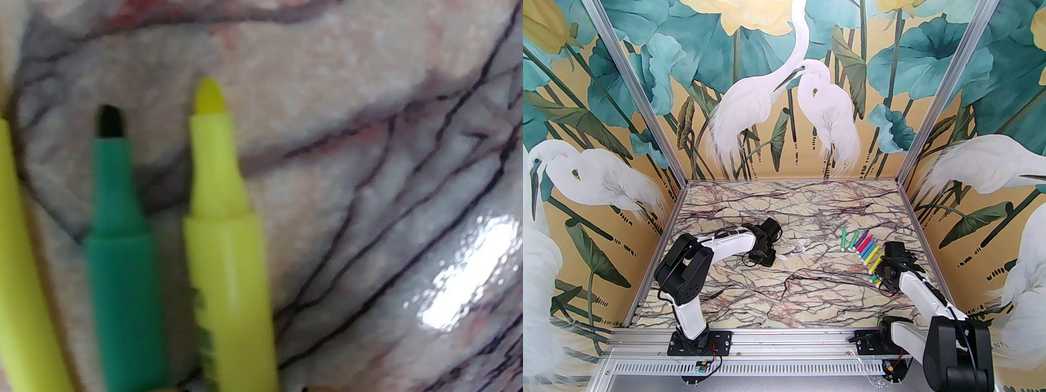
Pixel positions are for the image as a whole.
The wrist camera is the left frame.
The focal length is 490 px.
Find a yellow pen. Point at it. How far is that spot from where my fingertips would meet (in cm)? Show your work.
Where the fingertips would meet: pixel (259, 371), depth ~ 9.0 cm
Yellow pen: pixel (225, 247), depth ~ 8.7 cm
Forward = object depth - fingertip depth = 8.7 - 9.0 = -0.3 cm
Right of the fingertips ~ -0.6 cm
Down from the fingertips ~ -2.8 cm
Total distance = sqrt(forward**2 + right**2 + down**2) = sqrt((-0.3)**2 + (-0.6)**2 + (-2.8)**2) = 2.9 cm
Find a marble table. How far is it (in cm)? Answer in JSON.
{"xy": [467, 276], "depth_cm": 9.3}
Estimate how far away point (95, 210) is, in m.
0.10
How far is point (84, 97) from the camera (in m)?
0.10
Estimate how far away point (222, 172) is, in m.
0.09
